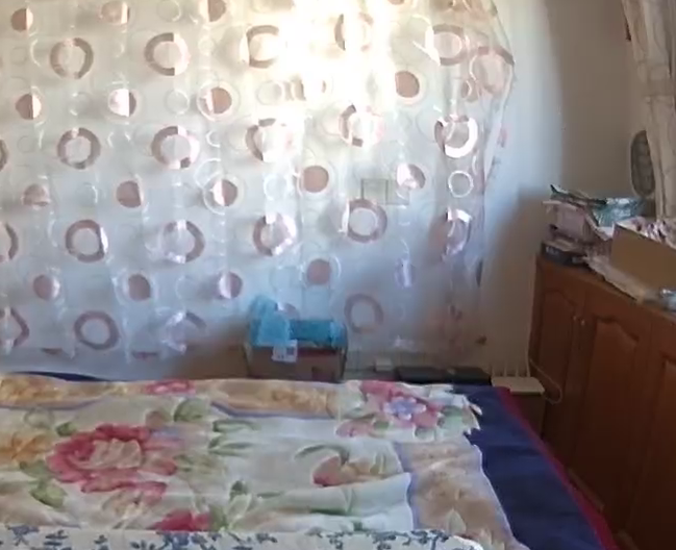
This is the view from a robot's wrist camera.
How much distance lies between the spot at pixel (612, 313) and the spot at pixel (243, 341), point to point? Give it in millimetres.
About 1227 mm apart.

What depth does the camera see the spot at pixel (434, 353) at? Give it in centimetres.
I'd say 227 cm.

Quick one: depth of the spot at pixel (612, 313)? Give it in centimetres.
I'd say 178 cm.

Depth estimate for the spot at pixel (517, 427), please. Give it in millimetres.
Maybe 1364 mm.

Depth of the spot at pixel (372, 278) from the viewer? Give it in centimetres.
Close to 220 cm.

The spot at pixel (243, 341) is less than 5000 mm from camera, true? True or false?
True.

